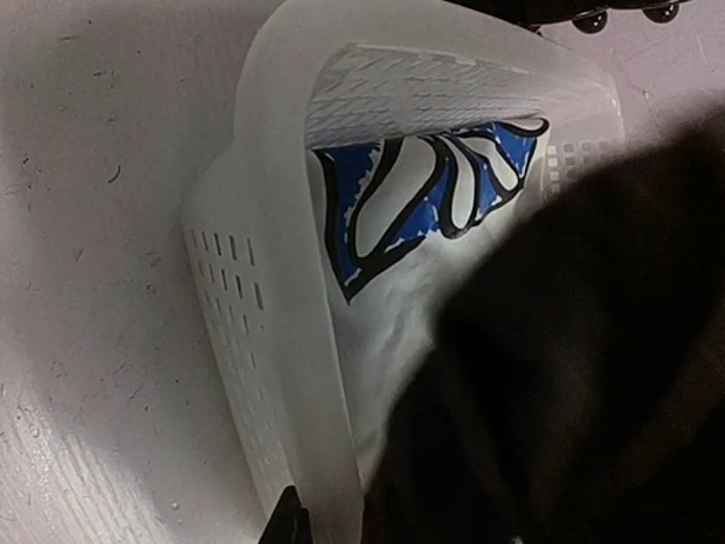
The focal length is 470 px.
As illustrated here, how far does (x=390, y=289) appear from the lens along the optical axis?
22.6 cm

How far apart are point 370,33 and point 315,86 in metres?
0.021

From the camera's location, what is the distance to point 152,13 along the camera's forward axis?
15.1cm

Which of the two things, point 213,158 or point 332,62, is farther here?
point 213,158

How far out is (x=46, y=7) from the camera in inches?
4.69

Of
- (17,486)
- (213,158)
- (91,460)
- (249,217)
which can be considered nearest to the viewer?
(249,217)

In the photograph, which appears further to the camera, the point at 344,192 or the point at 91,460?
the point at 344,192

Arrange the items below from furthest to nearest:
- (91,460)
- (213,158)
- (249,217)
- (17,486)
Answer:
(213,158) > (91,460) > (17,486) > (249,217)

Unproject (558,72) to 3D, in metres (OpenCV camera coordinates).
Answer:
(0.090, -0.091, 0.191)

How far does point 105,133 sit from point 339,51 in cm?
10.3

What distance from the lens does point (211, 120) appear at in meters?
0.177

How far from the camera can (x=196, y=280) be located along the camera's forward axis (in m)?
0.173

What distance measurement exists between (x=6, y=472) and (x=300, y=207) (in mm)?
140

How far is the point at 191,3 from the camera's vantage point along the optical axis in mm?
163

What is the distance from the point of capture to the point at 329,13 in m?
0.084

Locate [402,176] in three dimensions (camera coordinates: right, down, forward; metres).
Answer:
(0.018, -0.043, 0.211)

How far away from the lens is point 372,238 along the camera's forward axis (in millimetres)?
207

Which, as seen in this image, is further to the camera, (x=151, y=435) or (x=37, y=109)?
(x=151, y=435)

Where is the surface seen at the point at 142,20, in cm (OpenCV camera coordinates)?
(-8.3, -9.6, 14.8)

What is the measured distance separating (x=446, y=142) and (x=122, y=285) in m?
0.164

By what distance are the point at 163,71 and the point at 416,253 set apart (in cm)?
14.2

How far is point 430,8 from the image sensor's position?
0.109 meters

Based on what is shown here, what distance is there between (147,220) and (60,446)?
88 mm
